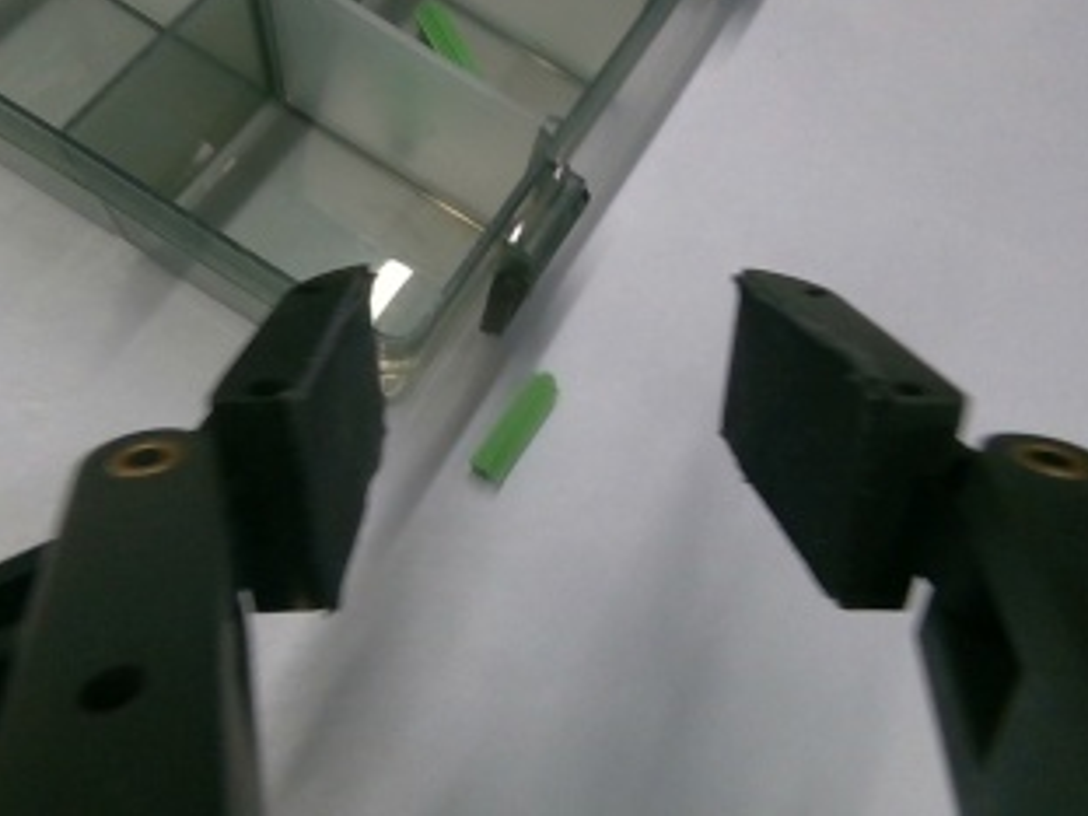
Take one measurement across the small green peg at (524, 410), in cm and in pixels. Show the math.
Real size ≈ 2.7 cm
Edges: (479, 479), (551, 371)
Apparent size = sqrt((551 - 479)^2 + (479 - 371)^2) = 130 px
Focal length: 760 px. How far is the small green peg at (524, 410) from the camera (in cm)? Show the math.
Depth = focal length * real size / apparent size = 760 * 2.7 / 130 = 15.8 cm
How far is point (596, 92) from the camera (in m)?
0.136
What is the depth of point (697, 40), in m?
0.197
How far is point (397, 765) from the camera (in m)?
0.135
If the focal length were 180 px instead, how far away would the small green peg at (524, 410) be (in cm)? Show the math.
Depth = focal length * real size / apparent size = 180 * 2.7 / 130 = 3.7 cm
